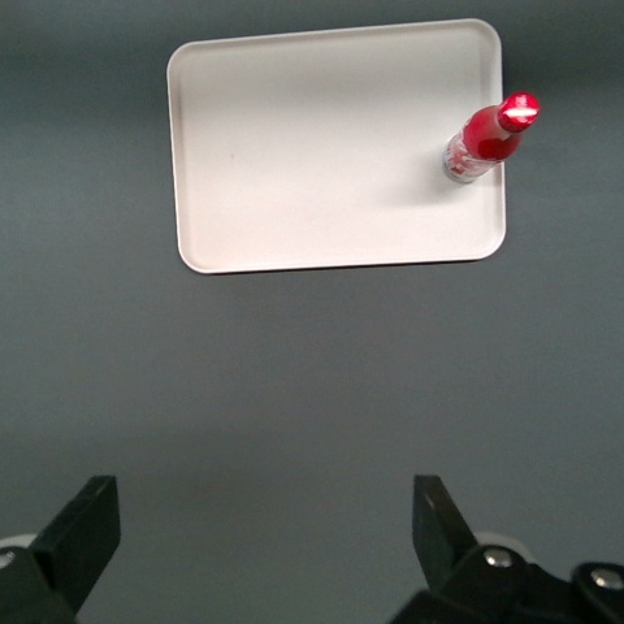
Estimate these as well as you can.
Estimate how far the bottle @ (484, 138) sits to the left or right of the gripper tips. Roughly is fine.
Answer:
17 centimetres to the right
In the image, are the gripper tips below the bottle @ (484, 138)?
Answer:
yes
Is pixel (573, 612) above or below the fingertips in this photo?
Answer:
below
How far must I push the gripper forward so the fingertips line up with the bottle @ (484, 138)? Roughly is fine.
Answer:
30 centimetres
